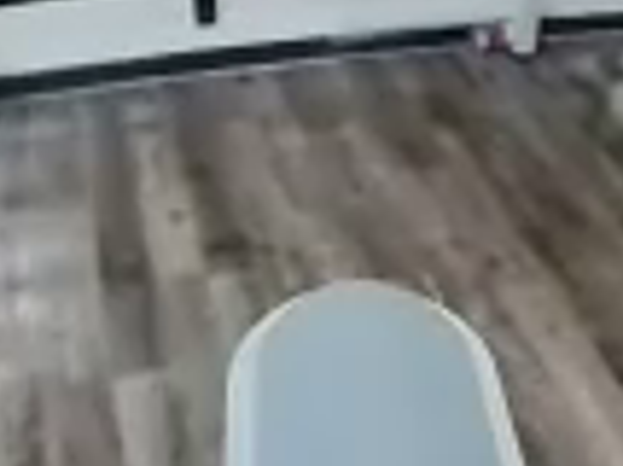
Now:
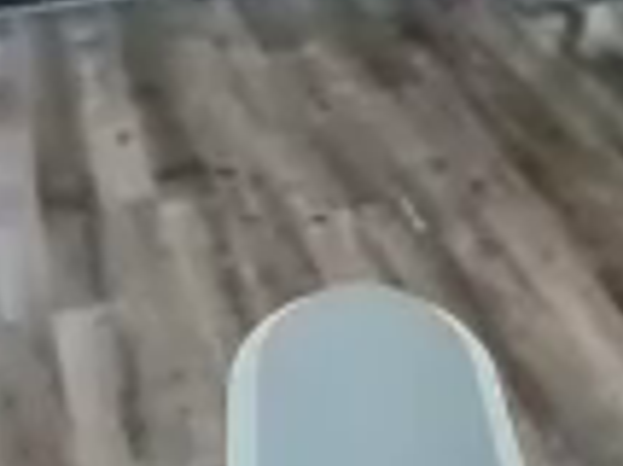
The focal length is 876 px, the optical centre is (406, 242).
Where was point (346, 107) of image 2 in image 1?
[376, 189]
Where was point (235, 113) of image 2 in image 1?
[276, 193]
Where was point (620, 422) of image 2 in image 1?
out of view
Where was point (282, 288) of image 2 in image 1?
hidden
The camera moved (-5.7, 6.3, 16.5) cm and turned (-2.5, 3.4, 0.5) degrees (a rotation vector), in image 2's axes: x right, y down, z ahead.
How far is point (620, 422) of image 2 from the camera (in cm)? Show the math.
In image 1: out of view, so can't triangulate
Depth ≈ 116.5 cm
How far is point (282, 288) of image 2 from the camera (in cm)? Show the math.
In image 1: hidden, so can't triangulate
Depth ≈ 128.7 cm
